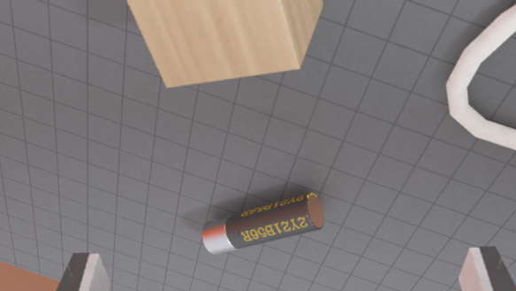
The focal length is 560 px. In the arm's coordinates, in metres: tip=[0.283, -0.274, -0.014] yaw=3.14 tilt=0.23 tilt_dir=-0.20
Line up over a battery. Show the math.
Battery: at (264, 224)
Spot straight below the gripper: (325, 112)
Offset right in the image ≈ -0.020 m
Offset up in the image ≈ -0.045 m
Image right, in the arm's axes = (cos(yaw), sin(yaw)) = (cos(3.14), sin(3.14)) = (-1.000, 0.002)
Image up, in the arm's axes = (-sin(yaw), cos(yaw)) = (-0.002, -1.000)
Move = offset right × image right + offset up × image up = -0.020 × (-1.000, 0.002) + (-0.045) × (-0.002, -1.000) = (0.020, 0.045) m
New position = tip + move = (0.283, -0.274) + (0.020, 0.045) = (0.303, -0.229) m
Length of the move = √(0.020² + 0.045²) = 0.049 m
Lined up before the move (within 0.02 m)? 0.049 ≥ 0.02, so no
